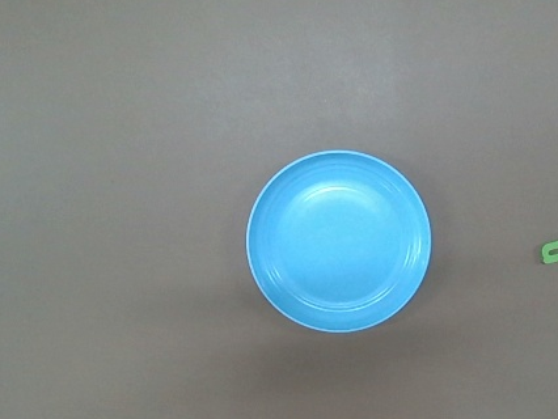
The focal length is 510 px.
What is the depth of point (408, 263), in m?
0.561
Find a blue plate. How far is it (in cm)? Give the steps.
Location: (339, 231)
Edges: (246, 241), (430, 241)
Size in pixels = 430 - 246 = 184 px
Real size ≈ 19.6 cm
Depth = focal length · real size / size in pixels = 510 · 19.6 / 184 = 54.3 cm
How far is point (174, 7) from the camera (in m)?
0.524
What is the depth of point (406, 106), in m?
0.544
